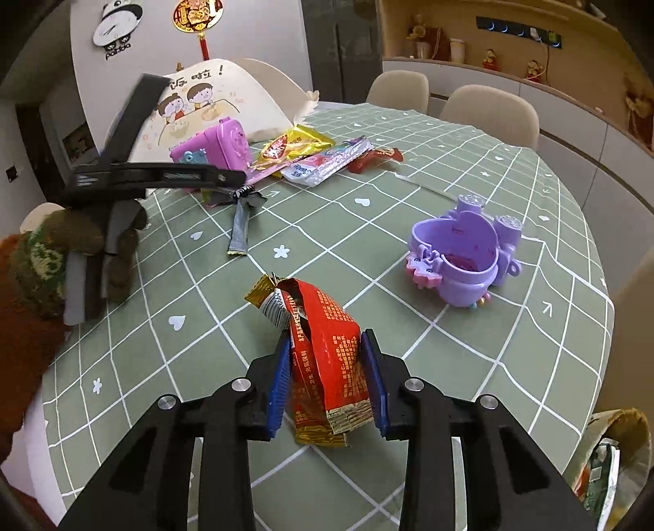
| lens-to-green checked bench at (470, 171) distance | 29 cm. |
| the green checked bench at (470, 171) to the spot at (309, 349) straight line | 32 cm. |
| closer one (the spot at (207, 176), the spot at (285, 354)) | The spot at (285, 354). |
